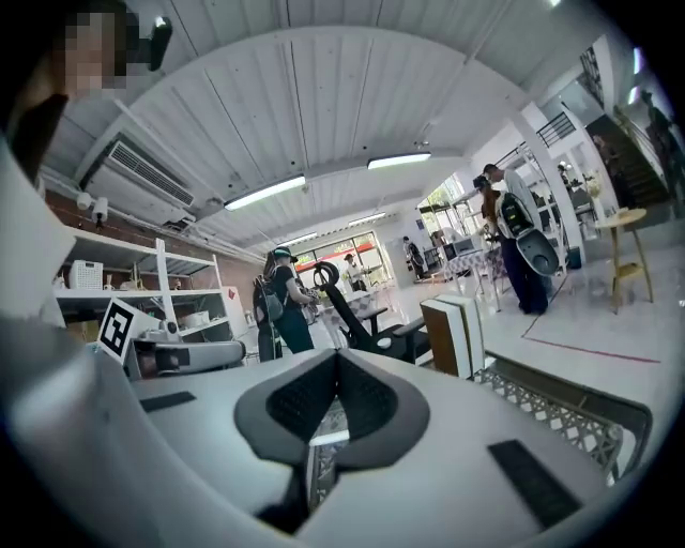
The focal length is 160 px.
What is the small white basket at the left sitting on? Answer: A white shelf
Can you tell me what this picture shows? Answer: It is a fisheye view from a gripper over a pale table in a bright, white workshop-like room, with shelves, a black office chair and several people standing around.
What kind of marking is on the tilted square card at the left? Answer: It has a blocky black-and-white marker pattern, a bit like a simple QR code.
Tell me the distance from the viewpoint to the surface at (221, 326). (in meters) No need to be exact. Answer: 1.9 meters
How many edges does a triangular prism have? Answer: Nine edges
